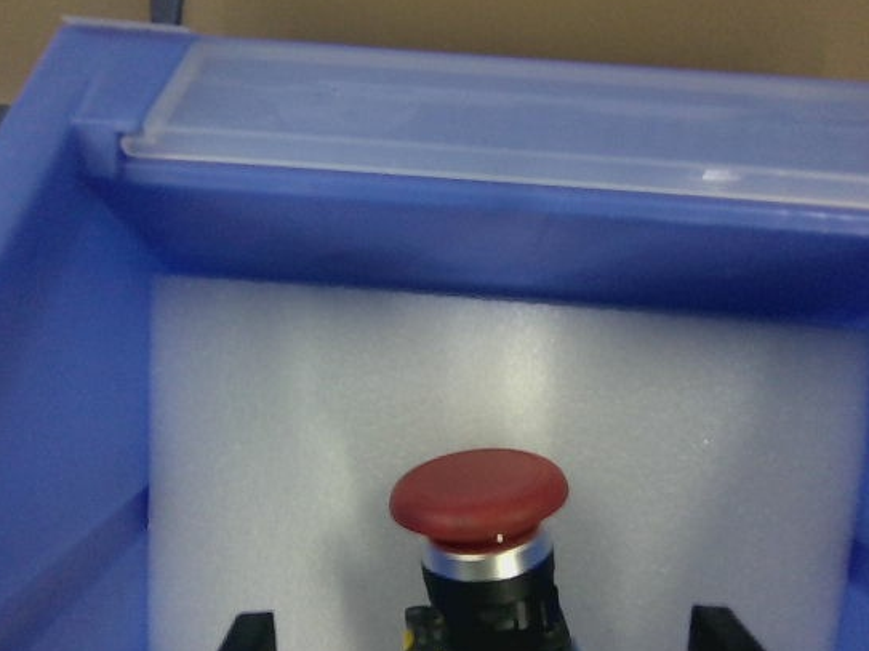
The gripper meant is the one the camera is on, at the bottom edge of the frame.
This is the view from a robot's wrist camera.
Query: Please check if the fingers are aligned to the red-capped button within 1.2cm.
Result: nope
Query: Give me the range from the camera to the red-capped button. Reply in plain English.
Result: About 15.9cm.
